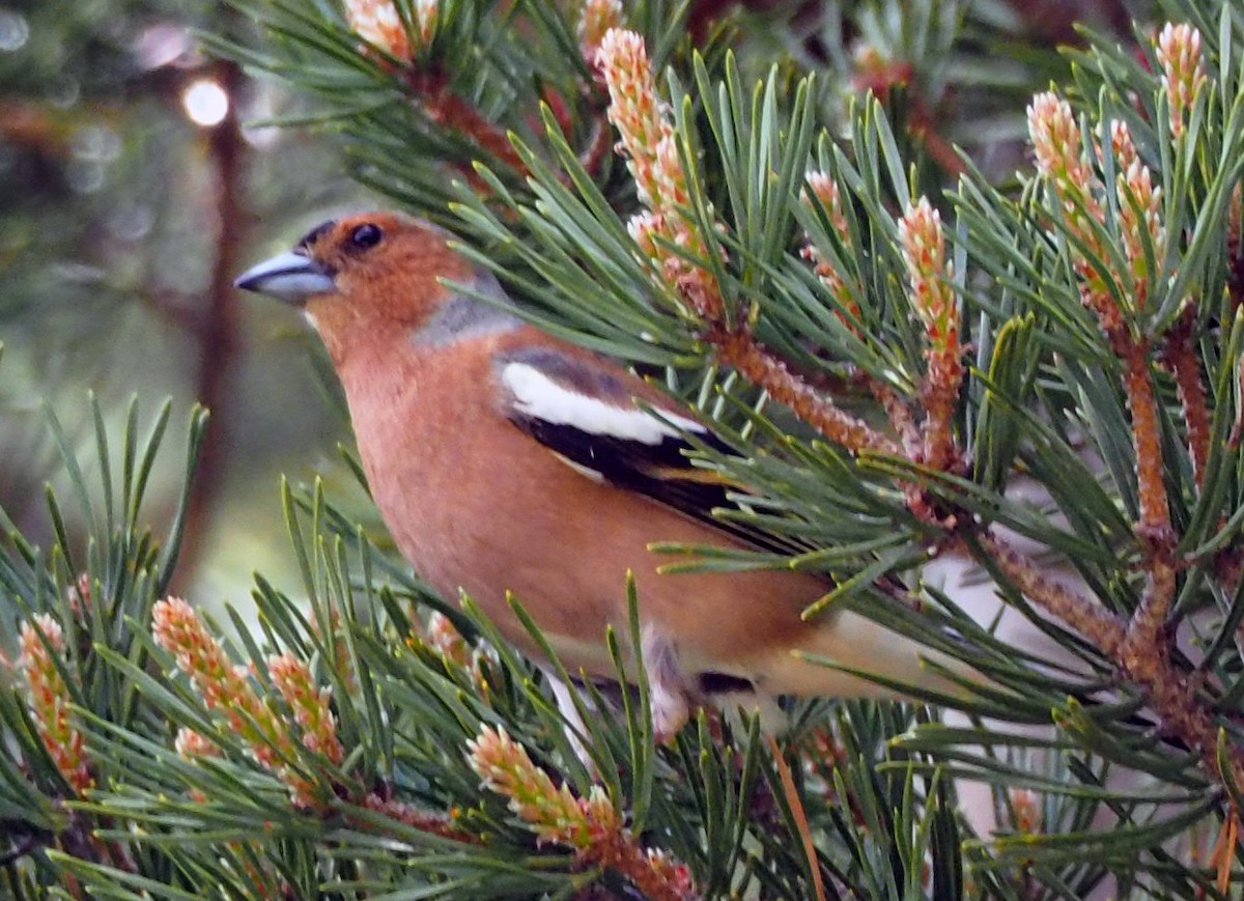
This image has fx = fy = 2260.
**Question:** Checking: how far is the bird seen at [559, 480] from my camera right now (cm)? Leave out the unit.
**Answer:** 29.7

